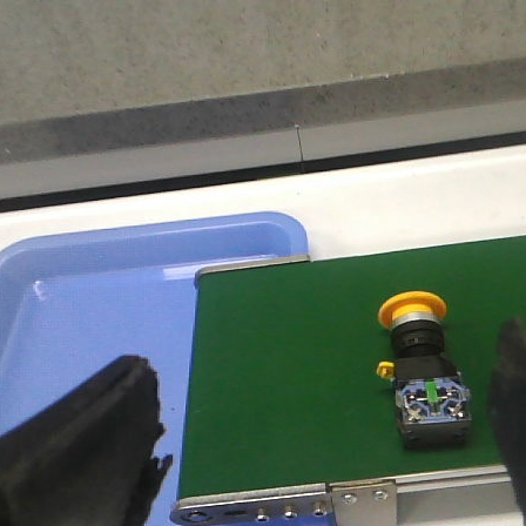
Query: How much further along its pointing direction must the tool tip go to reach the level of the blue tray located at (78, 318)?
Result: Along the gripper's pointing direction, the blue tray located at (78, 318) lies ahead of the fingertips by 323 mm.
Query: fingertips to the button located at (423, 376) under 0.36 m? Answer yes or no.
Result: yes
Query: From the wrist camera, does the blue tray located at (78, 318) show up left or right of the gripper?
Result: The blue tray located at (78, 318) lies to the gripper's left.
